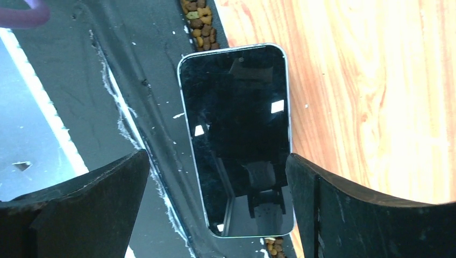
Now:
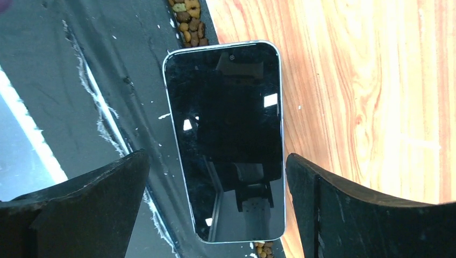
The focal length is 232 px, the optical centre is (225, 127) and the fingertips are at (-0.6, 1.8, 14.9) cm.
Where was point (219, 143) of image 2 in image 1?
[229, 141]
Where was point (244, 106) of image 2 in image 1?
[254, 105]
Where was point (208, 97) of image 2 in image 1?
[219, 97]
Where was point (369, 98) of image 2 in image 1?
[374, 96]
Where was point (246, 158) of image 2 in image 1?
[256, 154]
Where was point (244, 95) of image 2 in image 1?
[253, 95]
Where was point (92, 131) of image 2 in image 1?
[113, 130]
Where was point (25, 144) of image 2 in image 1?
[53, 142]
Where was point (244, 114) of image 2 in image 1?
[254, 112]
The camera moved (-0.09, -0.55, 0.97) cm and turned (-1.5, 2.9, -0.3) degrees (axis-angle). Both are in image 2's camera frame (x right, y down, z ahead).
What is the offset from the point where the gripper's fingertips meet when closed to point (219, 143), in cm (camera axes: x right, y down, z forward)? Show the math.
In image 1: (229, 141)
Lens distortion: small
With the camera's turn undone = (229, 141) rotated by (1.5, -2.9, 0.3) degrees = (217, 135)
Shift in y = 135 - 143 = -8 px, too small to triangulate
Estimated depth ≈ 15.6 cm
Right of the camera = (x - centre x) · depth / focal length = (219 - 225) · 15.6 / 232 = -0.4 cm
Down from the camera = (y - centre y) · depth / focal length = (143 - 127) · 15.6 / 232 = 1.1 cm
Offset = (right, down, depth) - fingertips = (-0.4, 1.1, 15.6) - (-0.6, 1.8, 14.9) = (0.2, -0.7, 0.7) cm
Between the fingers? maybe
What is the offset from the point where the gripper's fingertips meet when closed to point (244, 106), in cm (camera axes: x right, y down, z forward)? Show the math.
In image 1: (254, 105)
Lens distortion: small
With the camera's turn undone = (254, 105) rotated by (1.5, -2.9, 0.3) degrees = (242, 99)
Shift in y = 99 - 106 = -7 px, too small to triangulate
Estimated depth ≈ 14.7 cm
Right of the camera = (x - centre x) · depth / focal length = (244 - 225) · 14.7 / 232 = 1.2 cm
Down from the camera = (y - centre y) · depth / focal length = (106 - 127) · 14.7 / 232 = -1.3 cm
Offset = (right, down, depth) - fingertips = (1.2, -1.3, 14.7) - (-0.6, 1.8, 14.9) = (1.8, -3.1, -0.2) cm
Between the fingers? no
